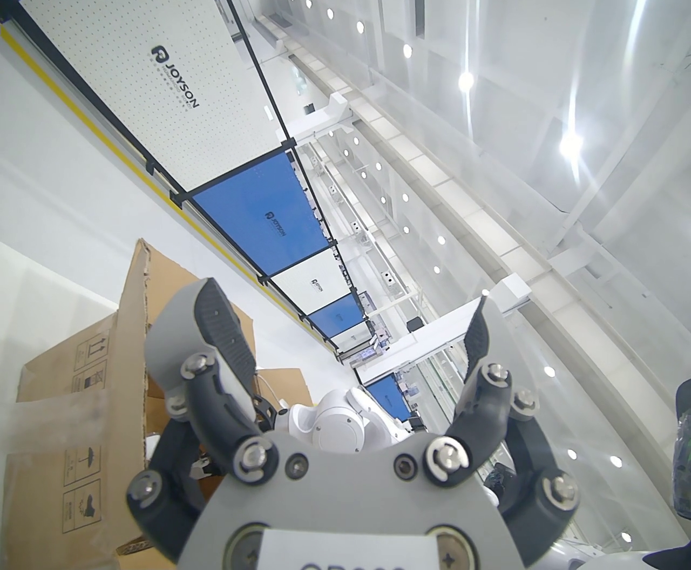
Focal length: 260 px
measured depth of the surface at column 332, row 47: 758 centimetres
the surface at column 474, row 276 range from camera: 656 centimetres
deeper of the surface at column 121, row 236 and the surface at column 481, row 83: the surface at column 481, row 83
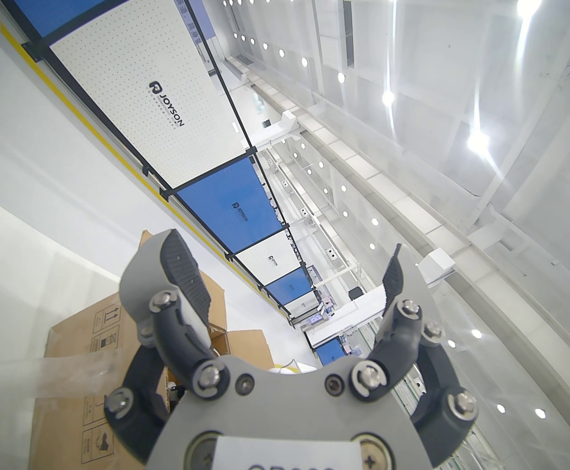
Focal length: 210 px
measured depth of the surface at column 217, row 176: 245 centimetres
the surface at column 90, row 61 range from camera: 147 centimetres
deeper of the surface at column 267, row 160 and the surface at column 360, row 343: the surface at column 267, row 160
